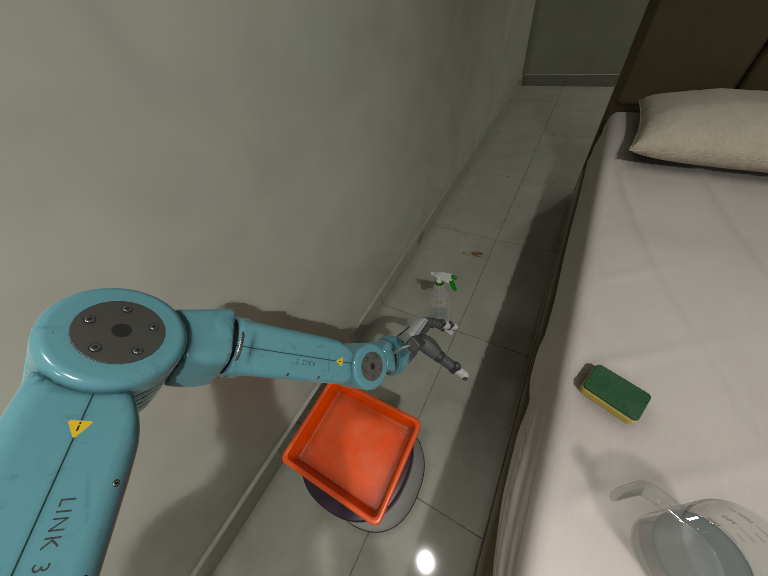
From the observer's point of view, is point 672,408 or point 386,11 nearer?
point 672,408

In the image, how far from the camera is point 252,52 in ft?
1.749

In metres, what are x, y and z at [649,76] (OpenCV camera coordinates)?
(1.057, -0.842, 1.169)

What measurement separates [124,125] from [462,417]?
43.63 inches

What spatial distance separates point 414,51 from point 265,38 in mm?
658

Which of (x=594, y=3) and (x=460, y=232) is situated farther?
(x=594, y=3)

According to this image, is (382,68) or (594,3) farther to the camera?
(594,3)

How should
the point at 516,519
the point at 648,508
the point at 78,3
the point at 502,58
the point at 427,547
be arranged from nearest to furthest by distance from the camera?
the point at 78,3, the point at 648,508, the point at 516,519, the point at 427,547, the point at 502,58

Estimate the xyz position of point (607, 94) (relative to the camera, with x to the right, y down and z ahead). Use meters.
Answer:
(1.825, -1.580, 2.398)

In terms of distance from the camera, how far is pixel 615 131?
3.901 ft

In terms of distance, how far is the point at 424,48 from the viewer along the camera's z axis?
1.056m

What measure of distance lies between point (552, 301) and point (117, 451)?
115.3 cm

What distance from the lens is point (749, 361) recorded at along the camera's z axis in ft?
1.925

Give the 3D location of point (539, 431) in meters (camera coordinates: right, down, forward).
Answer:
(0.324, 0.299, 0.612)

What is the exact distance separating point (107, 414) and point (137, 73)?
0.461 m

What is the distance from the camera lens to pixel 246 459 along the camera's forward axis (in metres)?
0.851

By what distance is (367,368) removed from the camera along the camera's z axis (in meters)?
0.412

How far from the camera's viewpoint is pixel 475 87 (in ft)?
5.472

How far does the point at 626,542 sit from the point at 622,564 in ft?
0.100

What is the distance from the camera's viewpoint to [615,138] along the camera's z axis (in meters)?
1.157

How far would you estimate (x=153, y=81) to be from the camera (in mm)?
423

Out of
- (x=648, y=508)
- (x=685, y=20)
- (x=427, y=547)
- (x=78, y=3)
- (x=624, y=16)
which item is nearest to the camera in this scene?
(x=78, y=3)

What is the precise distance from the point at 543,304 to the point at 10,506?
4.588 feet
